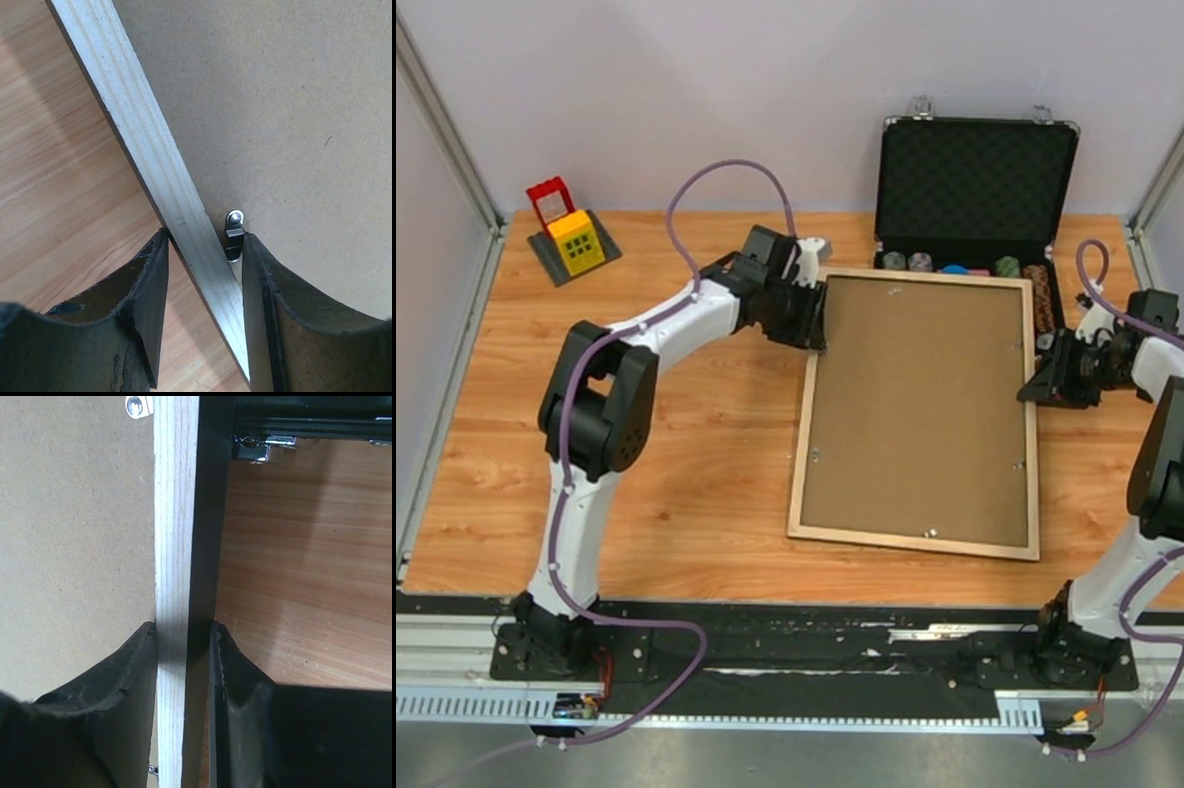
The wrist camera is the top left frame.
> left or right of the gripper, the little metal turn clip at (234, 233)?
For the little metal turn clip at (234, 233), it's right.
